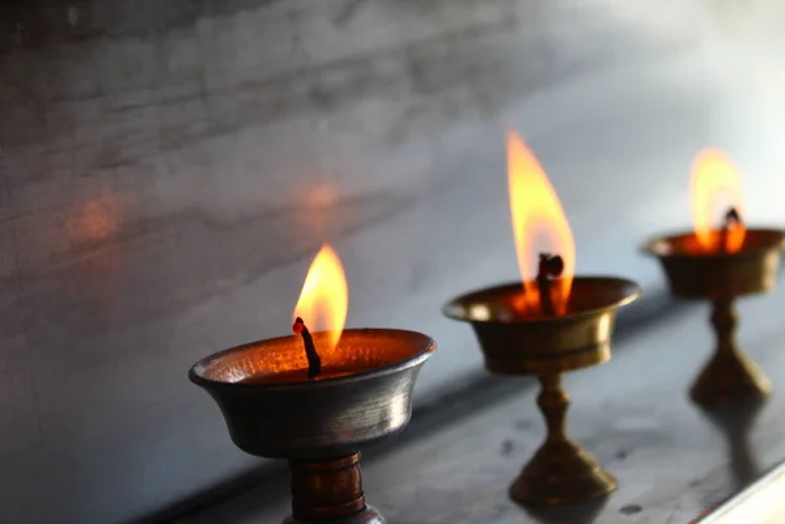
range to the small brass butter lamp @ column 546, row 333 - 57.7 centimeters
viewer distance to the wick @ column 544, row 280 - 59.8 centimeters
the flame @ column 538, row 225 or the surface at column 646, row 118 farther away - the surface at column 646, row 118
